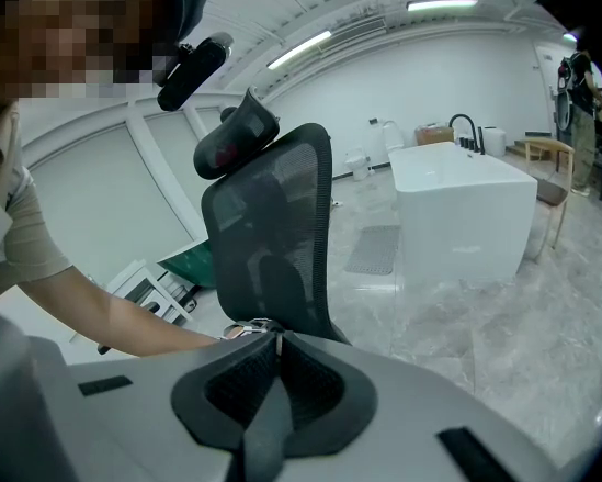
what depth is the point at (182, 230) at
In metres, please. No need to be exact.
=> 2.0 m
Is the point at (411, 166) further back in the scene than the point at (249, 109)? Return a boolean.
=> true
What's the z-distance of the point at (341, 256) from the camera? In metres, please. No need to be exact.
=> 1.4 m
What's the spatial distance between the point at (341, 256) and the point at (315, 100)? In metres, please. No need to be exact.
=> 3.7 m
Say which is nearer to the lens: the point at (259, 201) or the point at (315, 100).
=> the point at (259, 201)
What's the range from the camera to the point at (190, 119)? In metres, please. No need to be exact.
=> 2.1 m
